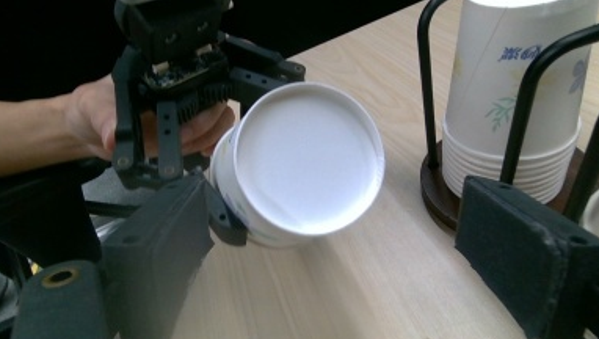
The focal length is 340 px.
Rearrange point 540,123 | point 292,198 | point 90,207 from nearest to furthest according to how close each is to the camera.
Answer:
1. point 292,198
2. point 540,123
3. point 90,207

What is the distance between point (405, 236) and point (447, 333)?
2.62 inches

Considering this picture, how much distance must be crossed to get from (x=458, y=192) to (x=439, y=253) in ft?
0.140

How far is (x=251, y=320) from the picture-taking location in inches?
8.66

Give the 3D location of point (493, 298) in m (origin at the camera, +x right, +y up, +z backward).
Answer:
(0.108, -0.072, -0.188)

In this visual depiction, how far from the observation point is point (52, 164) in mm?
333

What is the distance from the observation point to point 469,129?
18.7 centimetres

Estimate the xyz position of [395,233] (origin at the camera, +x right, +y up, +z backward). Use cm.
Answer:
(6.7, -4.4, -23.6)

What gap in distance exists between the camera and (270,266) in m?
0.246

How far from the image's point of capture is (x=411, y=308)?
0.646 feet

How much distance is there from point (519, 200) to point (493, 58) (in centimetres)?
10.5

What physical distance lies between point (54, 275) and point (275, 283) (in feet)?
0.614

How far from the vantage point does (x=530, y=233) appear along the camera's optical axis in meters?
0.068

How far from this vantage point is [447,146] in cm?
21.5

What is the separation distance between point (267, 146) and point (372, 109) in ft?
0.825

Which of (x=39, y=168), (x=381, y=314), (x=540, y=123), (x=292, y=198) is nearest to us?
(x=292, y=198)

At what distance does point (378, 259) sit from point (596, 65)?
27.3 centimetres

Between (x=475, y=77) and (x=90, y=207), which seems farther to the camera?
(x=90, y=207)

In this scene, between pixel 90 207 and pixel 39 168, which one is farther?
pixel 90 207

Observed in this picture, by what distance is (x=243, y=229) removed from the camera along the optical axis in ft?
0.490

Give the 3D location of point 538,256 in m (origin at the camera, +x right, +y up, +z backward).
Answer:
(0.047, -0.017, -0.066)

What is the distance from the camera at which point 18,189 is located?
33.1cm

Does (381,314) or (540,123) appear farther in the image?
(381,314)
